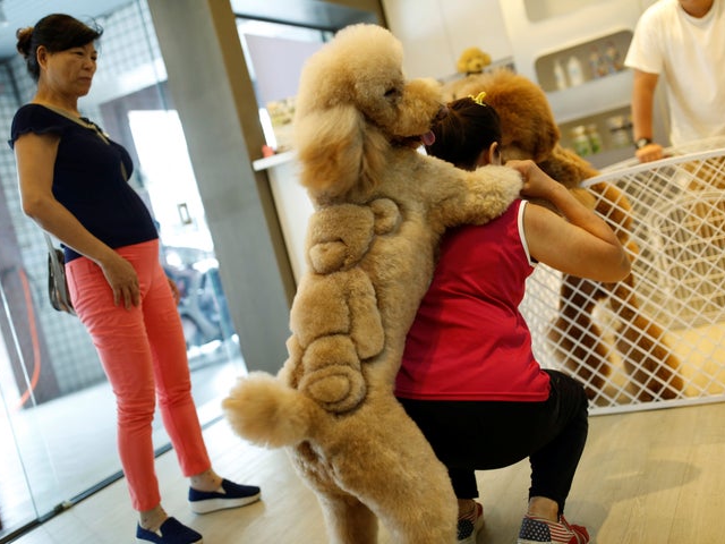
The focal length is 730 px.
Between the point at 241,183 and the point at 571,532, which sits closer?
the point at 571,532

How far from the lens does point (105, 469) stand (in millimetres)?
2875

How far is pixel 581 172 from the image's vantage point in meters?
2.03

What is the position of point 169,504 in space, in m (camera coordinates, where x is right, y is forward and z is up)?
(-0.60, 2.30, -0.73)

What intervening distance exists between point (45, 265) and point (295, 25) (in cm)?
203

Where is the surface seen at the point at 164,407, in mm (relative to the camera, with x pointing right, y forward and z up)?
(-558, 2069, -382)

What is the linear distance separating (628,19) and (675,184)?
1668 millimetres

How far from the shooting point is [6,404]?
2.56 meters

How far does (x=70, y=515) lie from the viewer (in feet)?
8.05

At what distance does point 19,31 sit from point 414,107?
1272mm

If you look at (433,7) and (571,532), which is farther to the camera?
(433,7)

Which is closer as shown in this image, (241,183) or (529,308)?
(529,308)

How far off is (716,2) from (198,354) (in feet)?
8.85

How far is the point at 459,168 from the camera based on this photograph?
1.40 metres

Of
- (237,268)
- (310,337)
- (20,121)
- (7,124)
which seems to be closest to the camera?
(310,337)

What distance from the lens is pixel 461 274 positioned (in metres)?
1.24

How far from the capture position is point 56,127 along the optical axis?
1784 millimetres

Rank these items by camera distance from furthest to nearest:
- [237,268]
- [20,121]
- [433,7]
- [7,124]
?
[433,7], [237,268], [7,124], [20,121]

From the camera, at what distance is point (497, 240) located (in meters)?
1.23

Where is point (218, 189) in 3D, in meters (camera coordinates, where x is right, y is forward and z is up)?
(-0.63, 3.19, 0.36)

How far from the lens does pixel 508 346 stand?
123cm

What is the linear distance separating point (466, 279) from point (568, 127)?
9.92ft

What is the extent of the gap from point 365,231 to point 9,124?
2.13m
